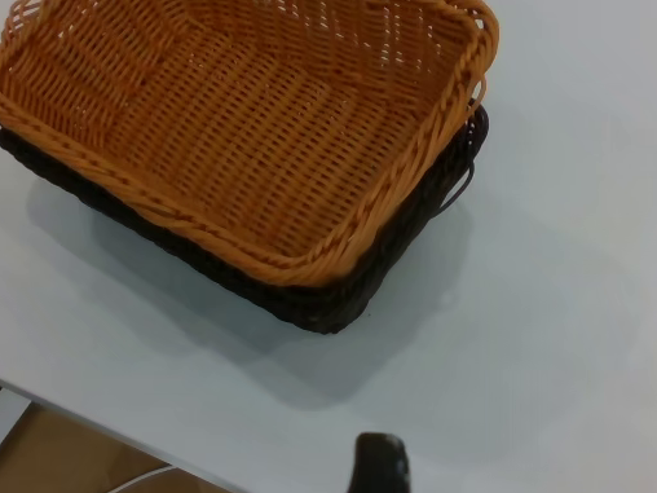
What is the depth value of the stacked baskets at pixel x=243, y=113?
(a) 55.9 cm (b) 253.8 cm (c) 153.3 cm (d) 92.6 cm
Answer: (a)
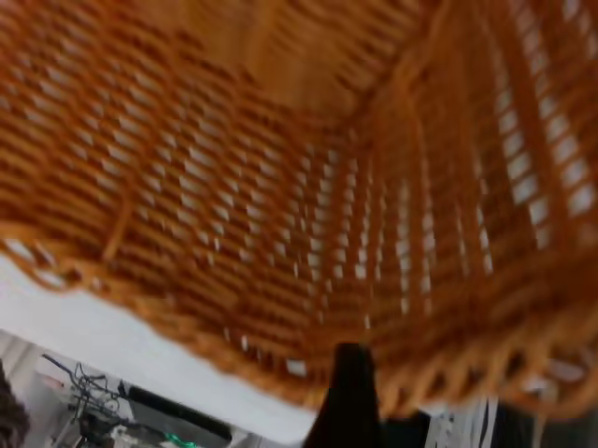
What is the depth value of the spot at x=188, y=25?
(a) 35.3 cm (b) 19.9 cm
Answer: (b)
